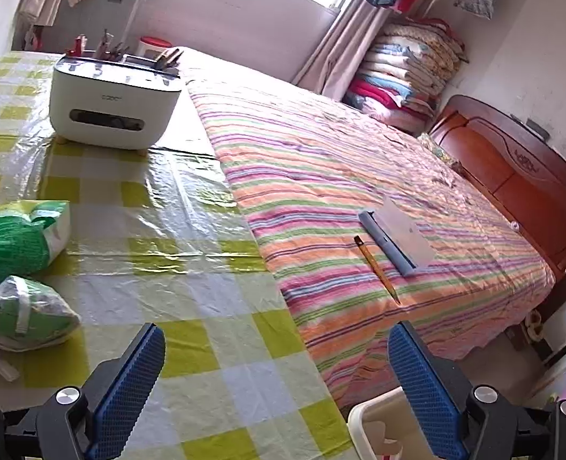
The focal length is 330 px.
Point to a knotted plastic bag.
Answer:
(6,307)

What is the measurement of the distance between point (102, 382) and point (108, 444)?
0.060 feet

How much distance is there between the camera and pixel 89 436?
0.186ft

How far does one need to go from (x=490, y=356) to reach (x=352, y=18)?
271.0cm

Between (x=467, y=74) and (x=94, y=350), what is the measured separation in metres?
3.07

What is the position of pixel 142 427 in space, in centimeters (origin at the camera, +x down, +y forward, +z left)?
(14.5, 19.6, 10.4)

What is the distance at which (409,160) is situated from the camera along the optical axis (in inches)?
56.78

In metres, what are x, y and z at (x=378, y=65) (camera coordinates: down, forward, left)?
(-1.424, 2.519, -0.830)

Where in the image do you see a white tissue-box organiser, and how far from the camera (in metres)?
(113, 106), 0.385 metres

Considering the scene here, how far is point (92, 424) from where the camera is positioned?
0.06 m

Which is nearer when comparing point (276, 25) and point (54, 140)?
point (54, 140)

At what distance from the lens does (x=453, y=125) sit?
2298 mm

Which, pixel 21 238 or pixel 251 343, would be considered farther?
pixel 251 343

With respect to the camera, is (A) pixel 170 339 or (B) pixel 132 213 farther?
(B) pixel 132 213

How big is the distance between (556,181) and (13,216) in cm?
252.3

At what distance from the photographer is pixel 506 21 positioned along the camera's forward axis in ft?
6.14

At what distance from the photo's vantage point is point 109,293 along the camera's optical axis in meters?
0.27

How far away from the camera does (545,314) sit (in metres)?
1.58

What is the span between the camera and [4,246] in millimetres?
189

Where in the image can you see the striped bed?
(381, 192)

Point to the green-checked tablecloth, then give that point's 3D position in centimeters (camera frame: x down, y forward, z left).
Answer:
[194,278], at (5.1, 33.8, 9.4)
